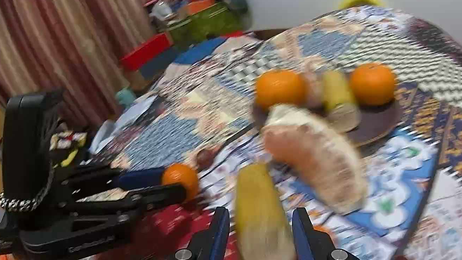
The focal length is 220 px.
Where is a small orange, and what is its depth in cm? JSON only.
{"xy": [181, 179], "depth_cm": 18.1}
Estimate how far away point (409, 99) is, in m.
0.244
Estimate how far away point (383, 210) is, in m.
0.156
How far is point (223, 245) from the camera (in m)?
0.094
